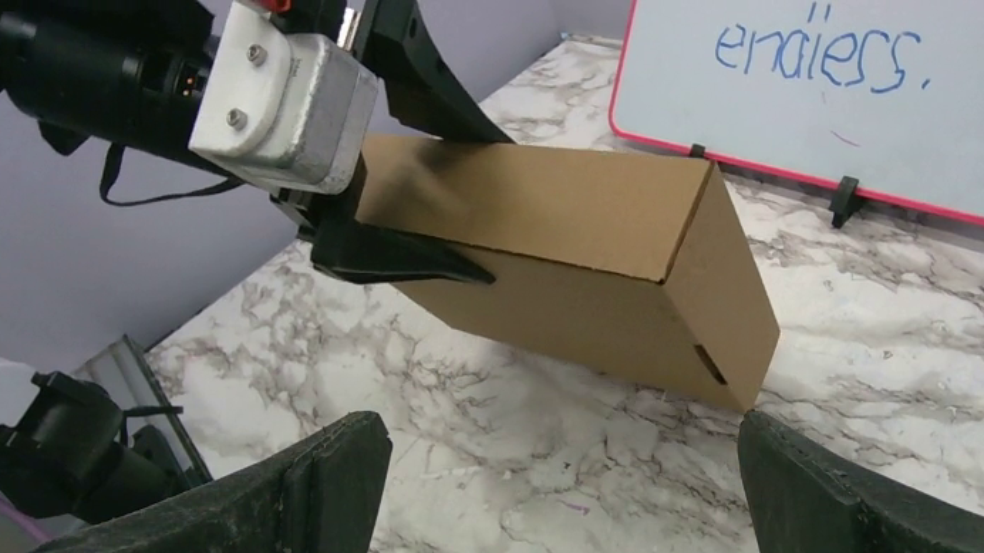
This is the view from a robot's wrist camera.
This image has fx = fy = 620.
> The box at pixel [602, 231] within 23 cm of the fingers' ends?
Yes.
